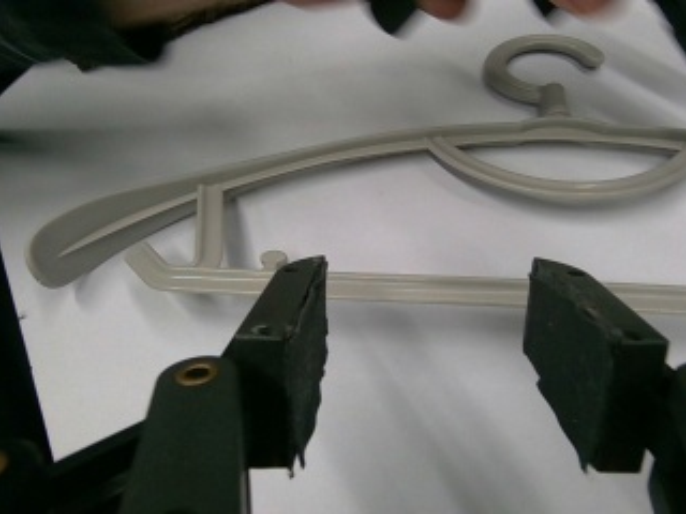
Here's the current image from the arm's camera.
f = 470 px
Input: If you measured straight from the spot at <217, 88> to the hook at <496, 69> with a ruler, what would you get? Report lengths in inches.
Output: Roughly 6 in in a straight line.
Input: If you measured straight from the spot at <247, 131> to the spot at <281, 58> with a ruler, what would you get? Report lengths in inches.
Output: Roughly 3 in in a straight line.
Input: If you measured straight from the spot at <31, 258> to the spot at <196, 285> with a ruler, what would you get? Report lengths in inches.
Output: Roughly 3 in in a straight line.
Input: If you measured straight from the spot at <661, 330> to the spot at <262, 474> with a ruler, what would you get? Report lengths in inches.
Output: Roughly 6 in in a straight line.
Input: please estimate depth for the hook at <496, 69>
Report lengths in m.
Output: The hook at <496, 69> sits about 0.25 m away.
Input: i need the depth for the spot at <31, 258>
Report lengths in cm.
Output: Depth: 20 cm.
